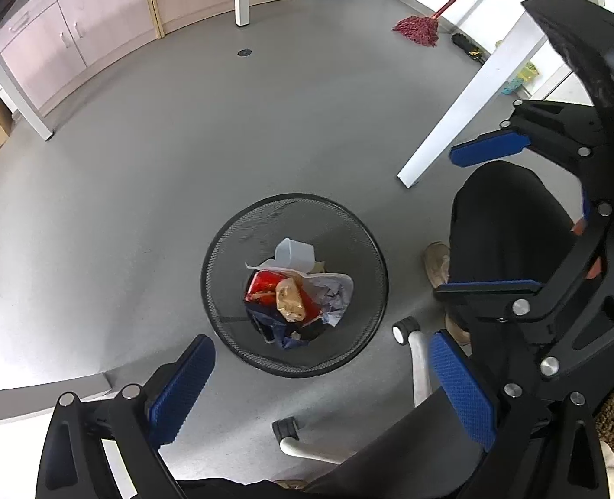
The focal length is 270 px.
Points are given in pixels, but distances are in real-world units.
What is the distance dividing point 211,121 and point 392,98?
652 millimetres

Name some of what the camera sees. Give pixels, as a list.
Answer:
- cabinets (84,43)
- mesh bin (294,283)

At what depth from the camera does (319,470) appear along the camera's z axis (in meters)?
0.519

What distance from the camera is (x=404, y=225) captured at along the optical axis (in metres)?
0.722

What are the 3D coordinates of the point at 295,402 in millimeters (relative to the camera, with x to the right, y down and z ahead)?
(-32, 366, 569)

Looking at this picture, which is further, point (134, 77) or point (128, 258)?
point (134, 77)

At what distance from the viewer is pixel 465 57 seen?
1.077m

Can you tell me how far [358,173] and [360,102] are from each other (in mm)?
318

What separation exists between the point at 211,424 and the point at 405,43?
1740 millimetres

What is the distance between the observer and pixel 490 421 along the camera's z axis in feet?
0.198

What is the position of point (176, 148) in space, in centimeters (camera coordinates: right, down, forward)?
(-40.1, -30.7, 70.6)

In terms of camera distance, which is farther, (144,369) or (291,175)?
(291,175)

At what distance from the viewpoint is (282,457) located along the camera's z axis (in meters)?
0.521

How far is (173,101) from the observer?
755 millimetres

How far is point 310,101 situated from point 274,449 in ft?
3.412

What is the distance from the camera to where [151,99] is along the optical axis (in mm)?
749

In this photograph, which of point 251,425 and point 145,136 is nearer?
point 251,425

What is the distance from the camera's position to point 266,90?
2.636 feet
